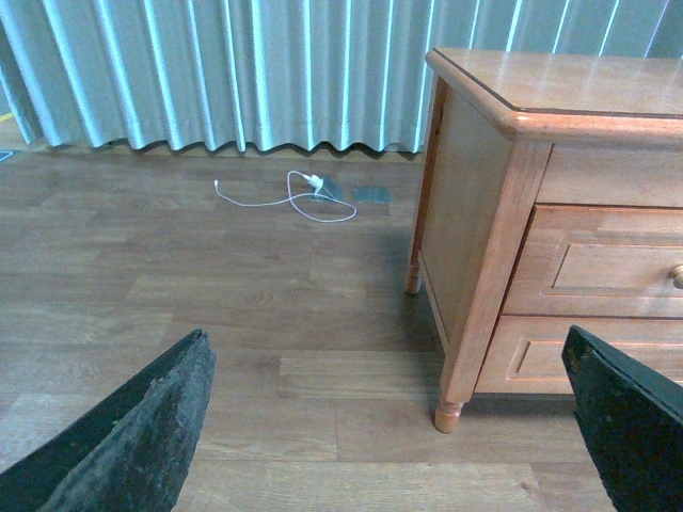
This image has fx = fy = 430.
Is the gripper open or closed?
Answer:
The gripper is open.
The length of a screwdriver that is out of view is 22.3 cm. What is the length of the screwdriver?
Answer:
The screwdriver is 22.3 cm long.
how far apart pixel x=393, y=329 and pixel x=306, y=258
Tell me briefly.
Answer:
The distance from pixel x=393, y=329 to pixel x=306, y=258 is 12.4 inches.
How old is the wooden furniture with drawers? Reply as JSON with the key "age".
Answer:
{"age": "can't tell from the photo"}
Pick the farther one: the nightstand at pixel x=469, y=192 or pixel x=638, y=175. Use a full sentence.
Answer:
Of the nightstand at pixel x=469, y=192 and pixel x=638, y=175, the one farther from the camera is the nightstand at pixel x=469, y=192.
how far is pixel x=17, y=127 from the nightstand at pixel x=469, y=192 in real life
Use a full sentence.
Answer:
From the nightstand at pixel x=469, y=192 to pixel x=17, y=127 it is 71.7 inches.
So how far away from us is pixel x=17, y=127 in this picture? Tell me briefly.
Answer:
The range from the camera to pixel x=17, y=127 is 63.6 inches.
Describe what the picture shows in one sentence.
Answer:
A wooden piece of furniture with drawers stands on a wood-look floor in front of a pale blue-green curtain, with a white cable lying on the floor and two dark gripper fingers in the foreground.
